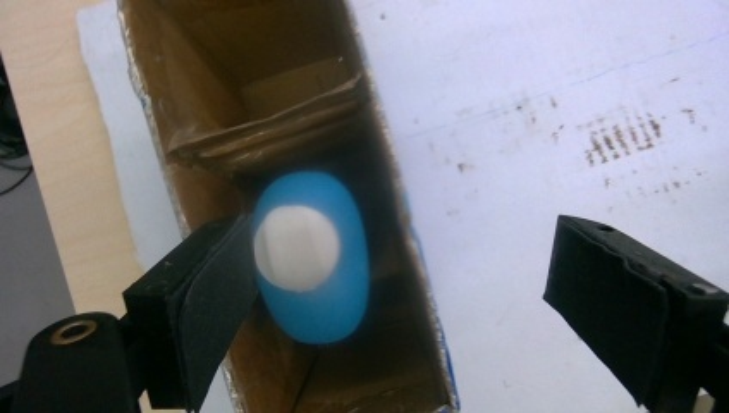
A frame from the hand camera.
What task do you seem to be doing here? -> Picking an item from a box
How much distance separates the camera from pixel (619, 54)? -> About 337mm
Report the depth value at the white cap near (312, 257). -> About 141mm
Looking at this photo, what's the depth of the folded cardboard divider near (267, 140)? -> About 213mm
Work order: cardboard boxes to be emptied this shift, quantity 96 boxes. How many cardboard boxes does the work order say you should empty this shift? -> The work order says to empty 96 boxes this shift.
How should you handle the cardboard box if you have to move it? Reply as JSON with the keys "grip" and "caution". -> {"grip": "hold it gently by its outer walls", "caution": "avoid crushing the cardboard or tipping out what is inside"}
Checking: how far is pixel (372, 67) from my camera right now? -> About 340mm
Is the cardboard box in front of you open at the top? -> Yes, it is open.
